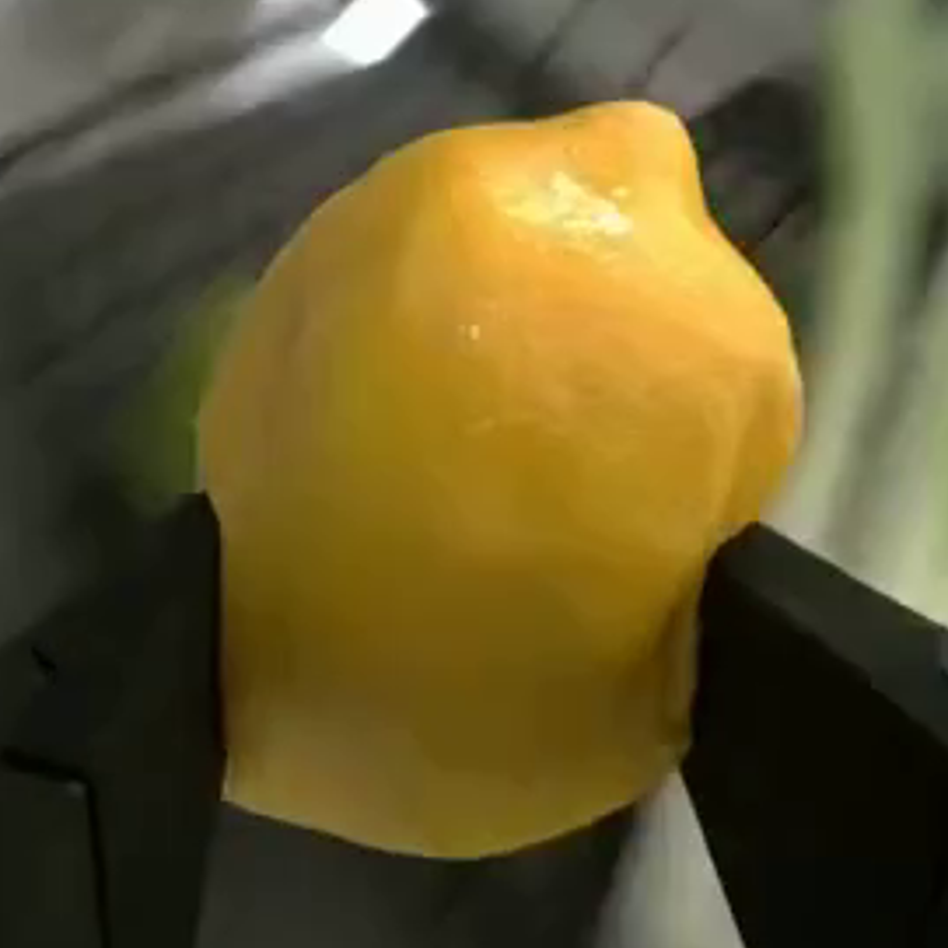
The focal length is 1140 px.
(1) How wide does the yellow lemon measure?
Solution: Close to 1.9 in.
